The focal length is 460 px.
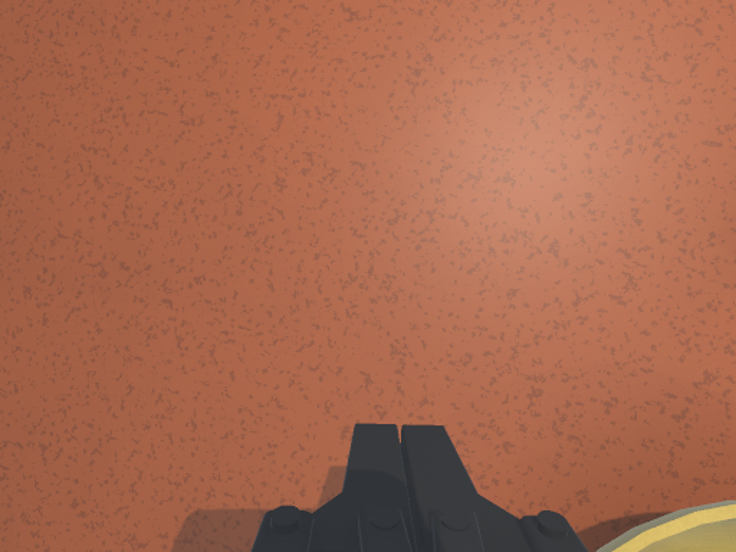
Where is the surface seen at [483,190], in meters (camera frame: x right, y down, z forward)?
(0.042, -0.031, 0.165)

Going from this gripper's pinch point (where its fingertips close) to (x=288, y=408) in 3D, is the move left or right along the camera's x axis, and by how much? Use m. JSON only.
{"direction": "left", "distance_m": 0.036}

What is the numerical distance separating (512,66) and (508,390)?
0.12 meters

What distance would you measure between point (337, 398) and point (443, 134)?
104 mm

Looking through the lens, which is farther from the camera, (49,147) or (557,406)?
(49,147)

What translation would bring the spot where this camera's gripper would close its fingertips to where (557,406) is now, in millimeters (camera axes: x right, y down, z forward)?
(57, 3, 50)

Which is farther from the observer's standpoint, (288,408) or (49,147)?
(49,147)

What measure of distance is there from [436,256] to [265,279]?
65mm

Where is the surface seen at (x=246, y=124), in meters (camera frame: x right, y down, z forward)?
(-0.048, -0.060, 0.179)

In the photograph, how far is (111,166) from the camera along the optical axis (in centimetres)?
18.6

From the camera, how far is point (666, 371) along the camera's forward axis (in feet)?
0.50

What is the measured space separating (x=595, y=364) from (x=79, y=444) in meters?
0.19

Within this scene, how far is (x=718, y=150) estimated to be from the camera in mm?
155

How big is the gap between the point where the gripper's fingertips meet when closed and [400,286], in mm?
71

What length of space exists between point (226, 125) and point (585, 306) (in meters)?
0.15

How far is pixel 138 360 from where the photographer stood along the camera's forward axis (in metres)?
0.18

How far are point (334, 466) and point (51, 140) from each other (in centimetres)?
17.6

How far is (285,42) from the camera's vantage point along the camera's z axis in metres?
0.18

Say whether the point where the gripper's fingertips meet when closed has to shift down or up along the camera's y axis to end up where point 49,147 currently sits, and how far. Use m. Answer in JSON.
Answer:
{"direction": "up", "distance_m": 0.095}

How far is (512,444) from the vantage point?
0.513ft

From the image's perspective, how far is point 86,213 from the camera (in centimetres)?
18.6

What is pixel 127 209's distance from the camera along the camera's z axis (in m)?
0.18

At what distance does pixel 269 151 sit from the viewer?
17.7 centimetres

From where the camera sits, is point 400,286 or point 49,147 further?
point 49,147

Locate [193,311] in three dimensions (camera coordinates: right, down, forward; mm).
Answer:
(-67, 14, 176)
